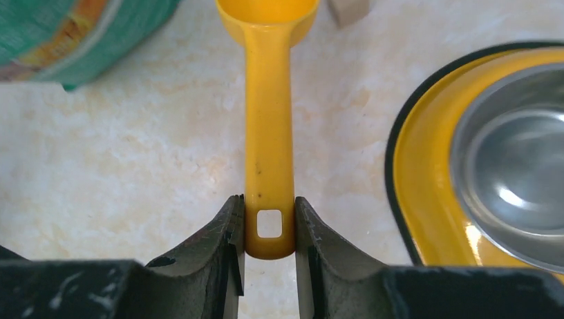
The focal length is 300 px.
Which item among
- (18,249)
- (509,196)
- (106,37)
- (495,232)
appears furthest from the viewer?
(18,249)

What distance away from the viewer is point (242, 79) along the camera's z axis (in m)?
0.32

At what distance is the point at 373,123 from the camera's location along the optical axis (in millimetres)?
275

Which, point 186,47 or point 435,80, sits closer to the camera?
point 435,80

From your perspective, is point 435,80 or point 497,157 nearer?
point 497,157

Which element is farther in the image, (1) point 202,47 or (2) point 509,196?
(1) point 202,47

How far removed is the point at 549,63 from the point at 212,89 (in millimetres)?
286

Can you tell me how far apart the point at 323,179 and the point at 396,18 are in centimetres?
16.7

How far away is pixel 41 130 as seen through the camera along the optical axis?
1.261ft

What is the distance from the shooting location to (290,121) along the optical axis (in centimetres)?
14.1

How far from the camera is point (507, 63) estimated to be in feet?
0.72

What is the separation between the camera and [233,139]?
0.31m

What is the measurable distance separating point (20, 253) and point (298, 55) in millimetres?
416

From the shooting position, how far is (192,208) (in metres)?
0.31

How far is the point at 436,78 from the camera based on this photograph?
265mm

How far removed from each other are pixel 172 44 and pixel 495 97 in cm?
32.4

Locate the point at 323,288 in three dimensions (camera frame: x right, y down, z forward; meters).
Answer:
(0.008, 0.026, 0.060)

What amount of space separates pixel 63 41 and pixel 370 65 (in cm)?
25.9

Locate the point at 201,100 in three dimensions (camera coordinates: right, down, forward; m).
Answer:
(-0.088, -0.065, 0.326)

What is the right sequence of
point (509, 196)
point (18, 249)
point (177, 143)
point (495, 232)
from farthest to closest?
1. point (18, 249)
2. point (177, 143)
3. point (509, 196)
4. point (495, 232)

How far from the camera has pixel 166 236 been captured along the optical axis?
1.036 ft

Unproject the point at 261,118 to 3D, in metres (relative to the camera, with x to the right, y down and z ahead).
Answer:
(-0.009, -0.019, 0.137)

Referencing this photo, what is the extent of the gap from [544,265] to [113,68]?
45.3 cm
